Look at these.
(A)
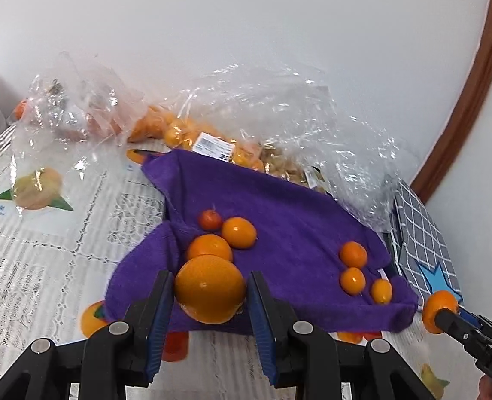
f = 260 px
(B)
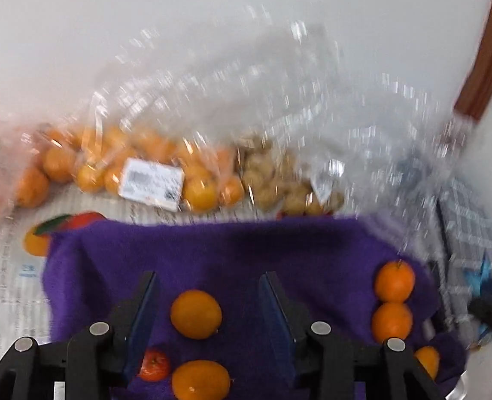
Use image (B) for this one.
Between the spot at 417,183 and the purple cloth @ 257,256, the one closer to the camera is the purple cloth @ 257,256.
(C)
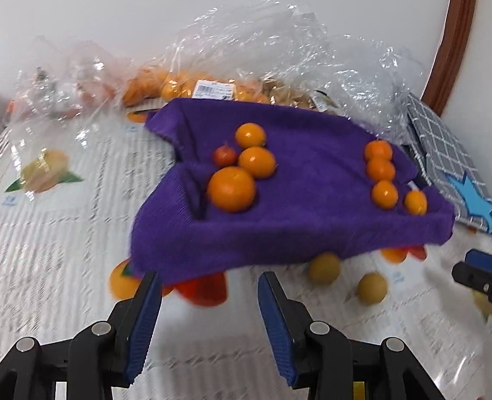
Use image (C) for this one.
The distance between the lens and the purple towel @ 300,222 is 19.3 cm.
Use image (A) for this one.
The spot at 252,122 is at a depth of 44.3 cm.
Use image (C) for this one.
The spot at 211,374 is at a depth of 13.4 cm.
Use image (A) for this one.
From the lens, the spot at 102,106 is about 28.1 cm away.
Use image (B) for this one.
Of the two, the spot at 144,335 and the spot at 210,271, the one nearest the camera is the spot at 144,335.
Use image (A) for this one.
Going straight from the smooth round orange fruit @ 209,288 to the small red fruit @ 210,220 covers 16.9 cm.
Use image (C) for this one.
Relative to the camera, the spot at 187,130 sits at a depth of 27.2 cm.
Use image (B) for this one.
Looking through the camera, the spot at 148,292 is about 9.3 cm away.
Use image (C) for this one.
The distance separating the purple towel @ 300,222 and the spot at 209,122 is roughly 18.5 cm.
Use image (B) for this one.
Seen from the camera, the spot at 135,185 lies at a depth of 22.8 cm.
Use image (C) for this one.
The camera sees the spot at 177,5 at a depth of 35.2 cm.
